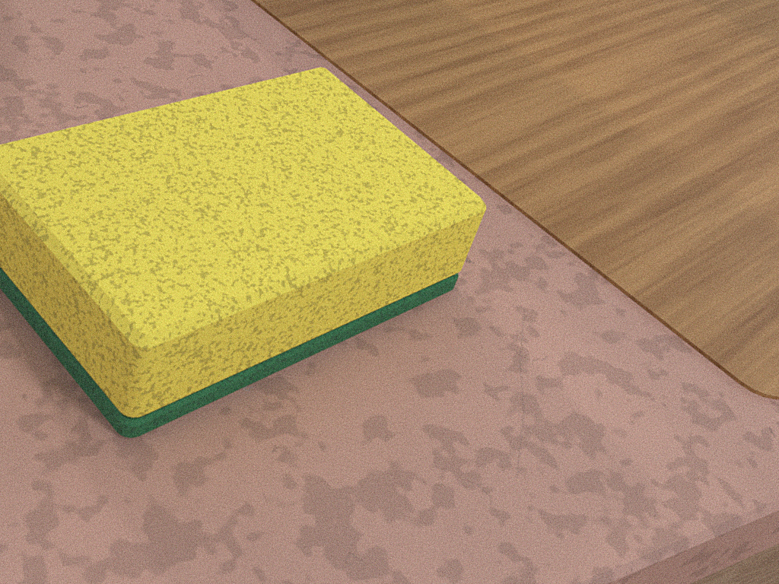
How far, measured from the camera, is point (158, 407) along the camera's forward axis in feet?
0.759

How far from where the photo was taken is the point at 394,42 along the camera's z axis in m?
0.394

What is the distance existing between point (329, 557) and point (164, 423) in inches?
1.88

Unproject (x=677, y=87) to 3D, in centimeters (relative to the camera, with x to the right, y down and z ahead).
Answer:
(11.5, -8.2, 42.8)

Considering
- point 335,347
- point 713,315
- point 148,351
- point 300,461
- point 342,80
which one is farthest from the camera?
point 342,80

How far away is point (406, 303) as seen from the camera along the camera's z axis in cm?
28.3

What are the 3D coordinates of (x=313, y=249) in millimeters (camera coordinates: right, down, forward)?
(-18, -10, 248)

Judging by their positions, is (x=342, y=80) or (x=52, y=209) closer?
(x=52, y=209)

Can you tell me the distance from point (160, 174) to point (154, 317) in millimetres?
48

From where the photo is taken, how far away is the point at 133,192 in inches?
9.67

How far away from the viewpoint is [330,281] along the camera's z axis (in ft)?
0.813

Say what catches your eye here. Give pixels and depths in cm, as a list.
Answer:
- sponge (222,239): 24.2 cm

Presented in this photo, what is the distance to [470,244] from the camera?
0.287 metres

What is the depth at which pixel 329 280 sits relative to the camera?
0.247 metres

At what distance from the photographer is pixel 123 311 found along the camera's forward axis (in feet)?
0.714

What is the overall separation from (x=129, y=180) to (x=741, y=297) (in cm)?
19.1

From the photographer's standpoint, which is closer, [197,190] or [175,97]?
[197,190]

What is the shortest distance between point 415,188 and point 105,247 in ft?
0.275
